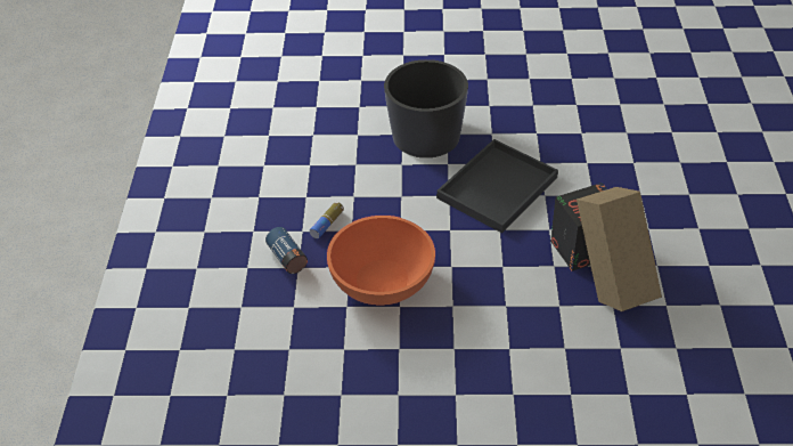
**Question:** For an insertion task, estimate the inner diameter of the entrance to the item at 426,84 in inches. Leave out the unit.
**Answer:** 3.5

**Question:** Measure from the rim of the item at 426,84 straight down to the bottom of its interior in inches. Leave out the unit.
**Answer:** 2.9

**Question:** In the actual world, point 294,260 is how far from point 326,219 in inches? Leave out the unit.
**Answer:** 2.9

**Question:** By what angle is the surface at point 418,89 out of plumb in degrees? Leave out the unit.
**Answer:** 6

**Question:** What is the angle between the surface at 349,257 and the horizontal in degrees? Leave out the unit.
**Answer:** 46

